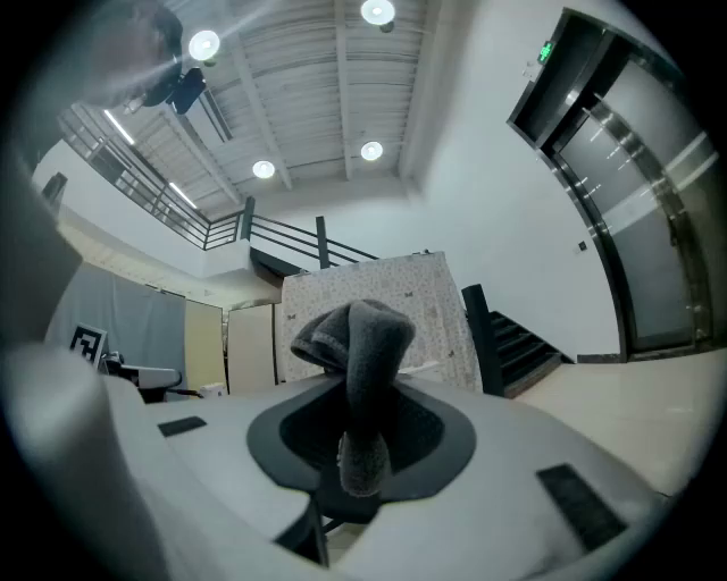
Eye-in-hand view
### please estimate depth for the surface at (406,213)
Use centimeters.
Somewhere near 434.9 centimeters.

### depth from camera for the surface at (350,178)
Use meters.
Depth: 4.536 meters.

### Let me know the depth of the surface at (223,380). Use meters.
I'd say 1.759 meters.

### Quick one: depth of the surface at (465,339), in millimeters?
1574 millimeters.

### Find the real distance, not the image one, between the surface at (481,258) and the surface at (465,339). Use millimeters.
Close to 1965 millimeters.

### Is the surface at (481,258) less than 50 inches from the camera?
no

